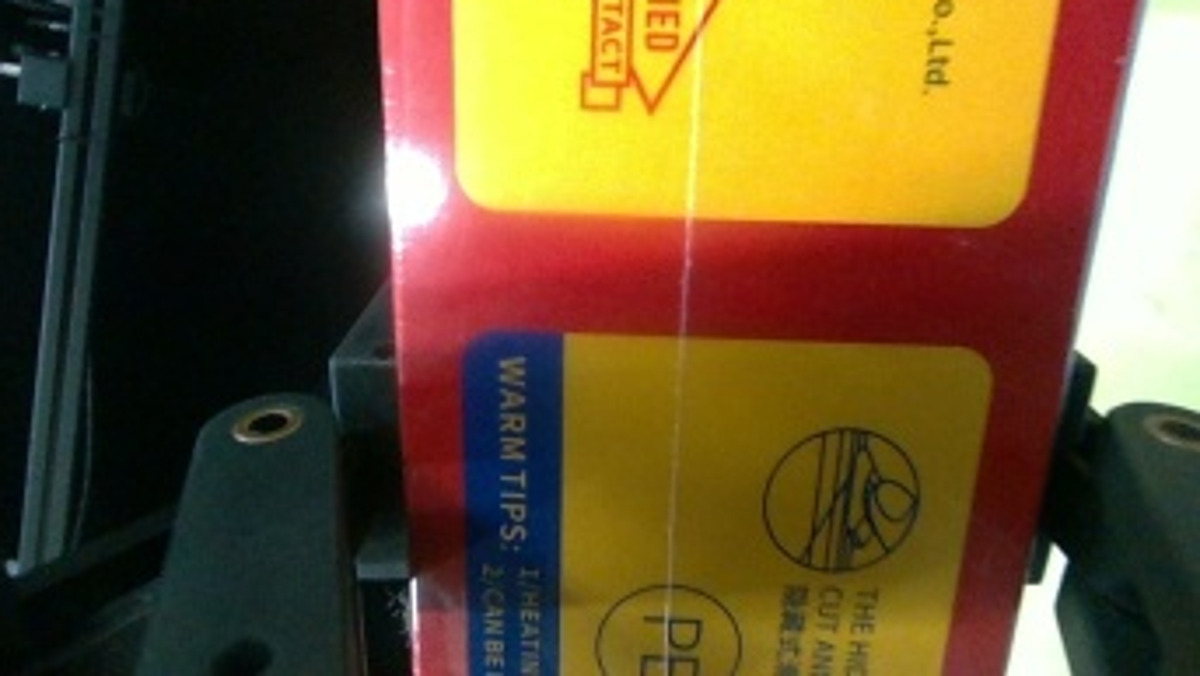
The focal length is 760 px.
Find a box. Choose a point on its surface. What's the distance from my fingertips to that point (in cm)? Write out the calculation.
Where the fingertips would meet: pixel (656, 313), depth ≈ 11.2 cm
Box: pixel (743, 257), depth ≈ 6.6 cm
Ahead = object depth - fingertip depth = 6.6 - 11.2 = -4.6 cm
Right of the fingertips ≈ 0.4 cm
Down from the fingertips ≈ -0.8 cm
Straight-line distance = sqrt(ahead^2 + right^2 + down^2) = sqrt((-4.6)^2 + 0.4^2 + (-0.8)^2) = 4.7 cm
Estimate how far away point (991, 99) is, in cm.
6.2
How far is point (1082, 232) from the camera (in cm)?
6.4
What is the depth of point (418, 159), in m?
0.07
